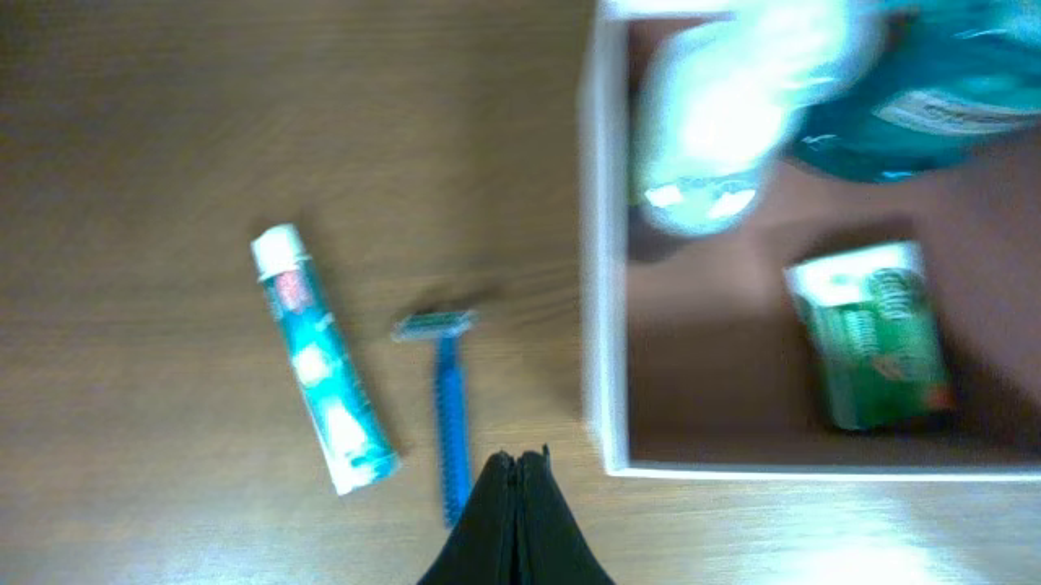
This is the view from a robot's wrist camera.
Question: Which side of the green soap, right or left in the camera view, faces away from the teal Colgate toothpaste tube?
Answer: Right

Question: If y counts upward from the bottom of the image, does min(y of the teal Colgate toothpaste tube, y of the green soap) equal the y of the teal Colgate toothpaste tube?
Answer: Yes

Question: Dragging the teal Colgate toothpaste tube to the right in the image: away from the centre or toward the centre?
Answer: Toward the centre

